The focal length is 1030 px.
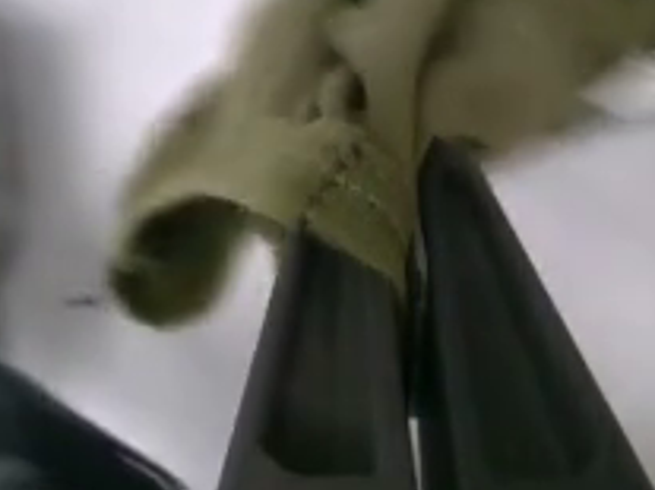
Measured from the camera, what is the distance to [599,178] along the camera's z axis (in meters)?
1.08

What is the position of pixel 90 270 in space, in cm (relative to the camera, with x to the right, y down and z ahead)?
(-22.4, 2.3, 95.6)

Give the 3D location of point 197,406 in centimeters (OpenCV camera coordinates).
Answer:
(-12.6, 15.2, 98.4)

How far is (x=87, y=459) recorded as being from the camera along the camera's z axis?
471 millimetres

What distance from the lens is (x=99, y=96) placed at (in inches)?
37.72

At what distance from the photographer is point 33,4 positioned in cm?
94.1

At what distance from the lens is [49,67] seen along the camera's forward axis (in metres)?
0.95

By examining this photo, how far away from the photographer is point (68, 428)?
469mm

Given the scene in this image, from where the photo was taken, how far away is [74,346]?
37.68 inches

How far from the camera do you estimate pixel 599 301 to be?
1.09m

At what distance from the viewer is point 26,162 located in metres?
0.94
